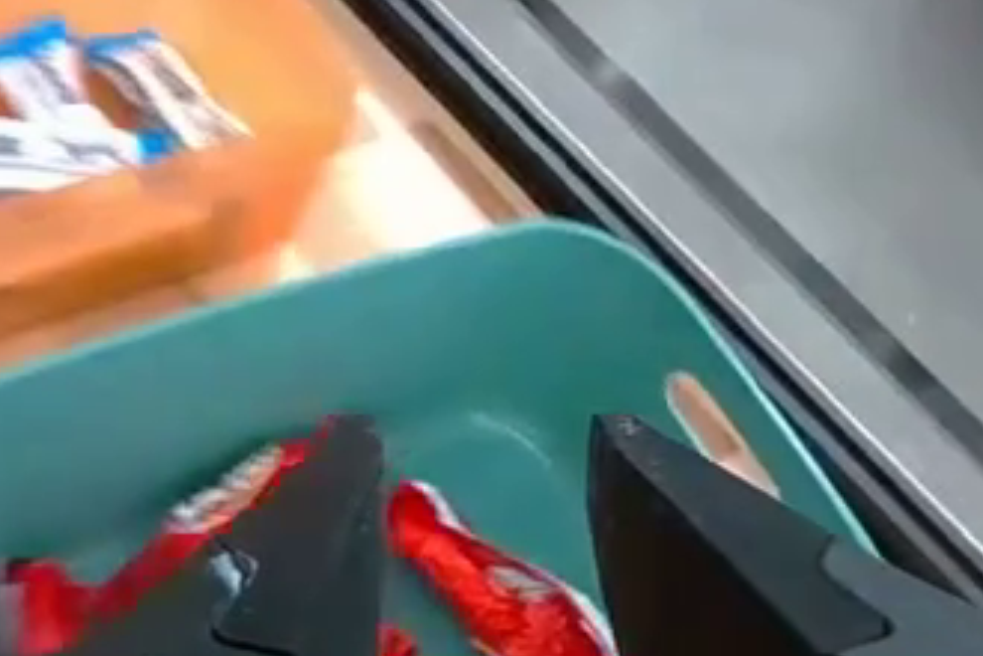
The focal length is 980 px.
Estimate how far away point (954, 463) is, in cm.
150.4
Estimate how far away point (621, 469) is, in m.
0.10
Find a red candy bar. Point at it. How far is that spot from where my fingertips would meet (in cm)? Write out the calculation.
Where the fingertips would meet: at (513, 469), depth ≈ 10.9 cm
Red candy bar: at (537, 630), depth ≈ 25.5 cm
Forward = object depth − fingertip depth = 25.5 − 10.9 = 14.6 cm
Right of the fingertips ≈ 2.1 cm
Down from the fingertips ≈ 6.7 cm
Total distance = √(forward² + right² + down²) = √(14.6² + 2.1² + 6.7²) = 16.2 cm
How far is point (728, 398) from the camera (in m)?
0.25
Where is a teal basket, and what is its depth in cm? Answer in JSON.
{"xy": [513, 332], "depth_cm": 28.4}
